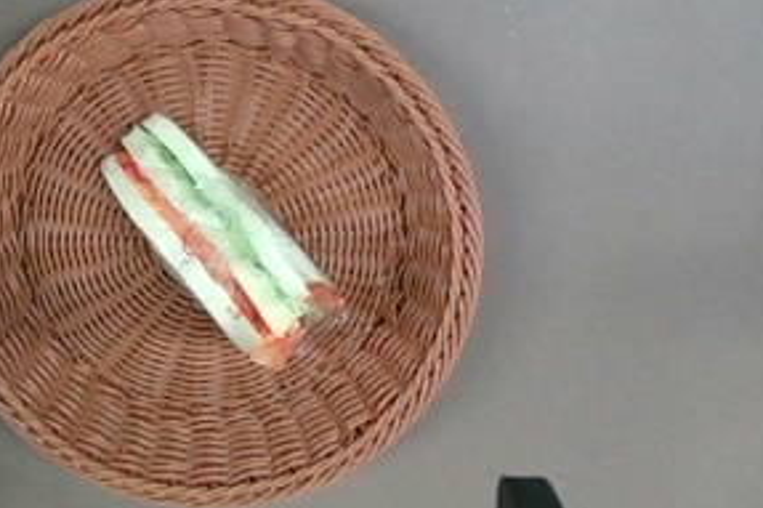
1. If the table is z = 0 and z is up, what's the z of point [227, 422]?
Approximately 0.022 metres
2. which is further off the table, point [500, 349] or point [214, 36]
Point [214, 36]
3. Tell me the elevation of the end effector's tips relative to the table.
Approximately 0.434 metres
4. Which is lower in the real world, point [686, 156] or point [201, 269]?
Point [686, 156]
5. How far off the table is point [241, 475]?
Approximately 0.049 metres
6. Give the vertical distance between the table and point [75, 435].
Approximately 0.045 metres
